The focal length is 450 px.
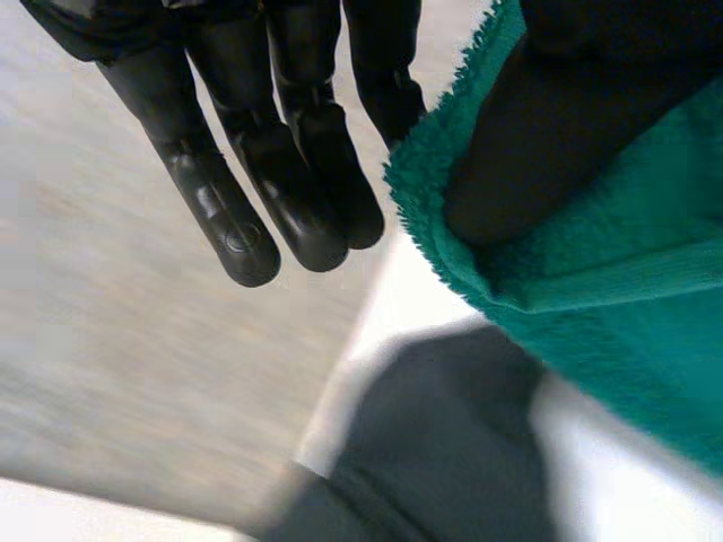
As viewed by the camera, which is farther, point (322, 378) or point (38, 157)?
point (322, 378)

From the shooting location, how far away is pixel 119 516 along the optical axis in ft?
1.717

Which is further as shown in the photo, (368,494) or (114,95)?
(114,95)

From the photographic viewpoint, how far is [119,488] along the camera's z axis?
1.819 feet

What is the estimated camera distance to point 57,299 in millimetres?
508

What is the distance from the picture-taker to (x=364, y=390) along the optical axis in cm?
37.0

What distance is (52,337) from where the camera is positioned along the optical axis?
0.512 m

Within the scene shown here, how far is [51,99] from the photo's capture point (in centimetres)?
48.0

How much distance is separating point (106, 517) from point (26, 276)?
0.295m

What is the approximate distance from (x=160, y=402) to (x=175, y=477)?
0.342 ft

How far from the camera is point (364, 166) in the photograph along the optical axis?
58.3 centimetres

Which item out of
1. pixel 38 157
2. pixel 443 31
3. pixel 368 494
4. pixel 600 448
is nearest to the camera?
pixel 600 448

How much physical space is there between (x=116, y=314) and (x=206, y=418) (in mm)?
172

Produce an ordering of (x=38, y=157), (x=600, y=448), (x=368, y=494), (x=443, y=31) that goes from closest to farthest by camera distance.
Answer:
(x=600, y=448), (x=368, y=494), (x=38, y=157), (x=443, y=31)

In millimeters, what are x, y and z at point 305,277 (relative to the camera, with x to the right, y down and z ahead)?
(-75, 3, 582)

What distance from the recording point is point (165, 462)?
1.856 ft

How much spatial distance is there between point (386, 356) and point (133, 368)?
341 millimetres

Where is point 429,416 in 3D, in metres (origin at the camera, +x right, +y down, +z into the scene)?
(0.042, 0.088, 0.277)

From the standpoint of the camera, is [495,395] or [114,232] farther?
[114,232]

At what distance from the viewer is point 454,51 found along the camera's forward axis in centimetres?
59.4

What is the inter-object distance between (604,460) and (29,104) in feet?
2.004

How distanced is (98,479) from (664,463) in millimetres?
606

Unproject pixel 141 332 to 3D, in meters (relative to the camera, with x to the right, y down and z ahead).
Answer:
(-0.269, 0.070, 0.537)
